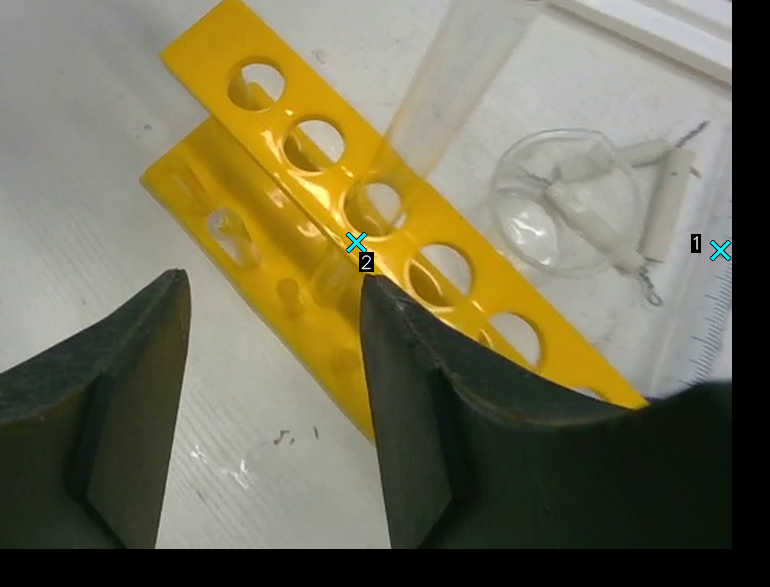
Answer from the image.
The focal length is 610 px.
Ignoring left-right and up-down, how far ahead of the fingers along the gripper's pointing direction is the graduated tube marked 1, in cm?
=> Looks like 7.8 cm.
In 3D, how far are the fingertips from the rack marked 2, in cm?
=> About 6.6 cm.
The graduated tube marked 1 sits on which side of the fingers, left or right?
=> I'm going with right.
